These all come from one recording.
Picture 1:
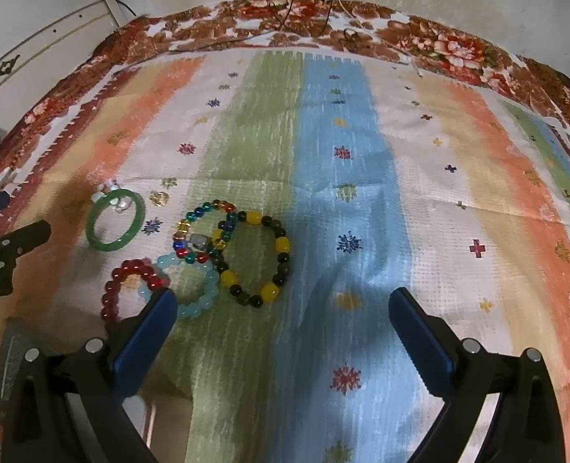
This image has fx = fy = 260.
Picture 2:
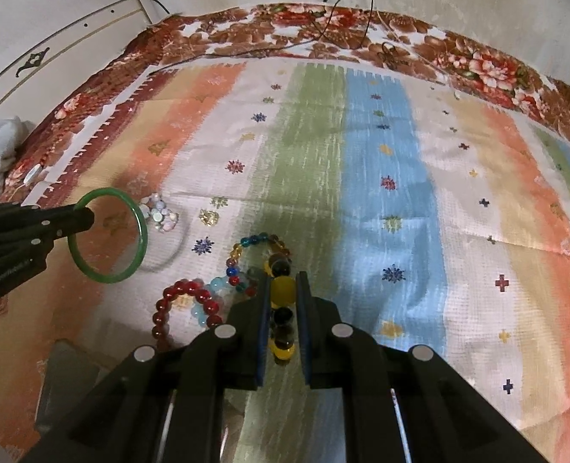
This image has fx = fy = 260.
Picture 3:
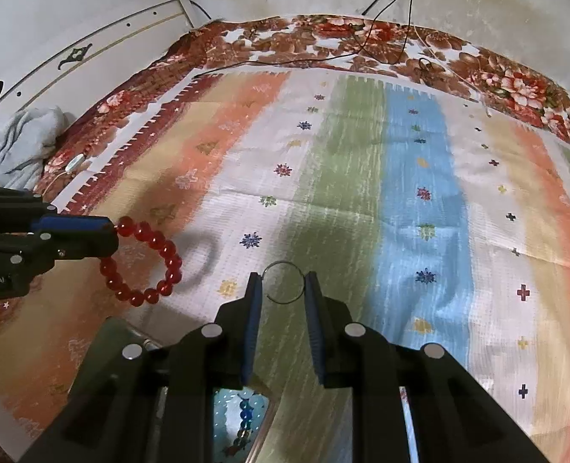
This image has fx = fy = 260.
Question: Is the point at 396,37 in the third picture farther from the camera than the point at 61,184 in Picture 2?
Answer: Yes

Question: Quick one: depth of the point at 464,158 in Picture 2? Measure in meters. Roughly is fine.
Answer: 0.32

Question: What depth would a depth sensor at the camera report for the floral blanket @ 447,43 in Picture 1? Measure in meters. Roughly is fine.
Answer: 0.52

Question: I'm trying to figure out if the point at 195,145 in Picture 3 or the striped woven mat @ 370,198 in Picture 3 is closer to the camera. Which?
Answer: striped woven mat @ 370,198 in Picture 3

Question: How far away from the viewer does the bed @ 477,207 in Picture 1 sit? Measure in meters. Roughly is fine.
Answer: 0.24

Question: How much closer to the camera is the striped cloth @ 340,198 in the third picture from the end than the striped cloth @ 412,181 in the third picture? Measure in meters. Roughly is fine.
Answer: 0.06

